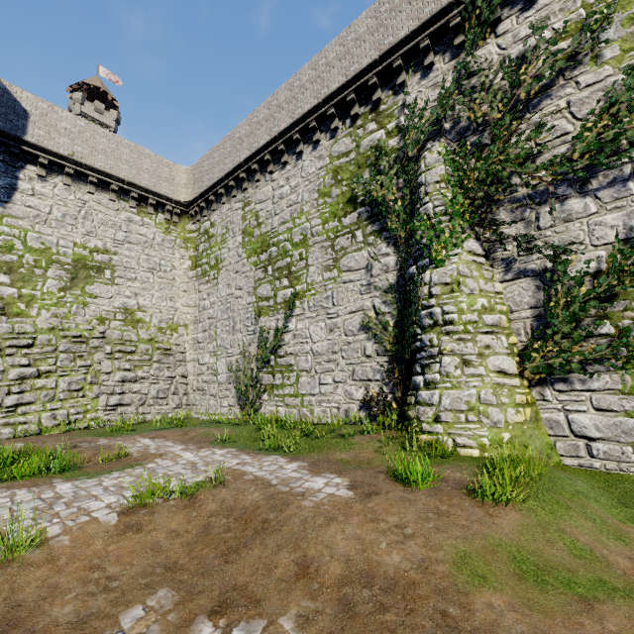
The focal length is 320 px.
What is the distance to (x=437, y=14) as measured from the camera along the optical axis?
10312 millimetres

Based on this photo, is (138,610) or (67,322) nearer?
(138,610)

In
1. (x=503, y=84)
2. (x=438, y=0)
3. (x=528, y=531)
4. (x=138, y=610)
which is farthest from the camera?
(x=438, y=0)

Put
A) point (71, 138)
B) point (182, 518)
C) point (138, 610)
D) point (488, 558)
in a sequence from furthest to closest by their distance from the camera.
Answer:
point (71, 138) > point (182, 518) > point (488, 558) > point (138, 610)

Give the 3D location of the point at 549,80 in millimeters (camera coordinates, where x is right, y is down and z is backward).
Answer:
(6235, -6341, -8508)

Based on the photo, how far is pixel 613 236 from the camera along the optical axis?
288 inches

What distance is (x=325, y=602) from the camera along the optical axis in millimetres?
3523

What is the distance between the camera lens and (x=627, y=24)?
7.59 metres

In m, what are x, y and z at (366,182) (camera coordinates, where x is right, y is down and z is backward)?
(1.78, -4.88, -11.52)

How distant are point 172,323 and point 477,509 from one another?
1800 centimetres

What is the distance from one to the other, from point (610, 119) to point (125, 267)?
20051mm

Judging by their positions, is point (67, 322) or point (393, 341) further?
point (67, 322)

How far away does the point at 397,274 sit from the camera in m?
10.7

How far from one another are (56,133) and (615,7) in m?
21.5

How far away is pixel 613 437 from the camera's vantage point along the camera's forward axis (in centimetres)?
695

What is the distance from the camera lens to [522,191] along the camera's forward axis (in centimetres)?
862

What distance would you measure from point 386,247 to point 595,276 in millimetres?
5715

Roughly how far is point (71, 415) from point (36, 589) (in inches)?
478

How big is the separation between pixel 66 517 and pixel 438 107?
537 inches

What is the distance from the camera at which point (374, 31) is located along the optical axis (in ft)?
39.1

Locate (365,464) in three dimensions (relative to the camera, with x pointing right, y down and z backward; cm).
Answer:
(111, 339, -730)

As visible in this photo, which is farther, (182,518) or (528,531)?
(182,518)

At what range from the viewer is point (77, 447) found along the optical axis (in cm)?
995
